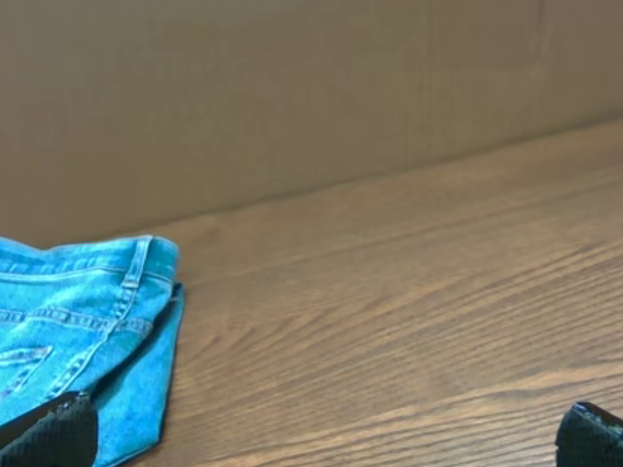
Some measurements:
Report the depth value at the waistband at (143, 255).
I'd estimate 40.7 cm.
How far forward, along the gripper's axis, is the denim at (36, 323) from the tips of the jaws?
Around 23.9 cm to go.
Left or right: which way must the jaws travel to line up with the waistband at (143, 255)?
The waistband at (143, 255)? left.
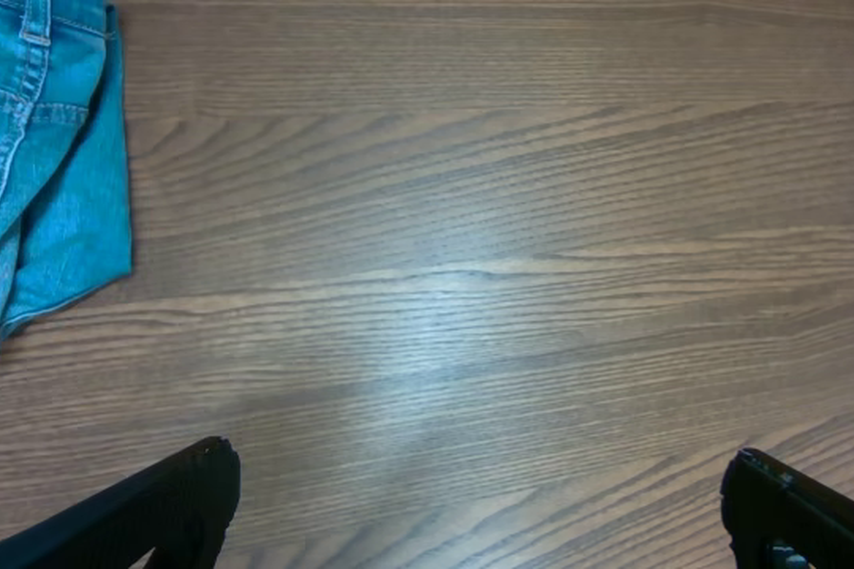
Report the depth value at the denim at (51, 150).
I'd estimate 29.2 cm.
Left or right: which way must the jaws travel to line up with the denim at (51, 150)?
The denim at (51, 150)? left.
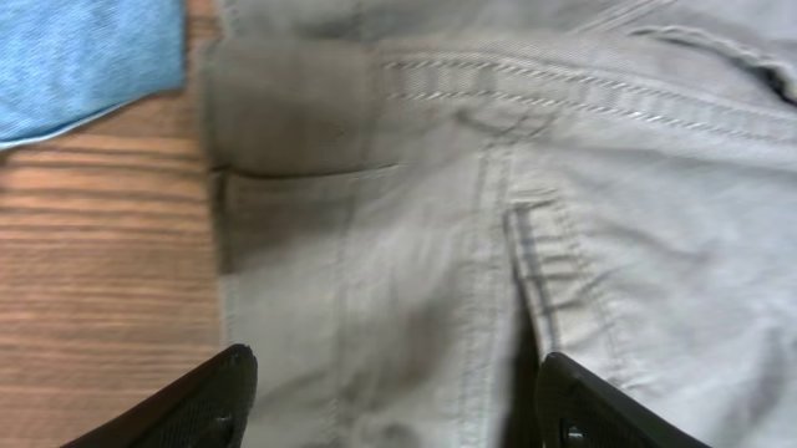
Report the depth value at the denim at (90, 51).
I'd estimate 11.9 cm.
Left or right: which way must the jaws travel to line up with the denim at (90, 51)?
The denim at (90, 51)? left.
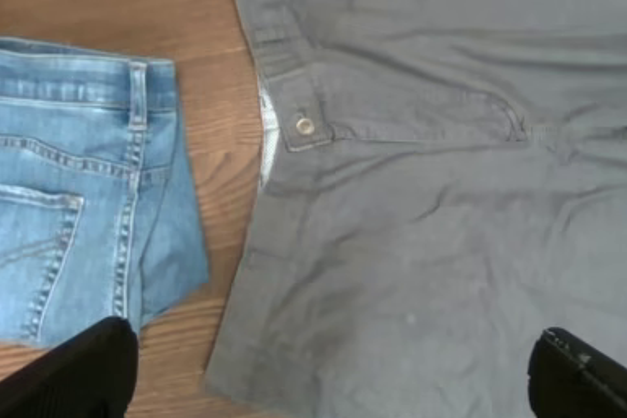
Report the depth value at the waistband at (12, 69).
I'd estimate 40.4 cm.
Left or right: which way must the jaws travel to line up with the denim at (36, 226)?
The denim at (36, 226)? left.
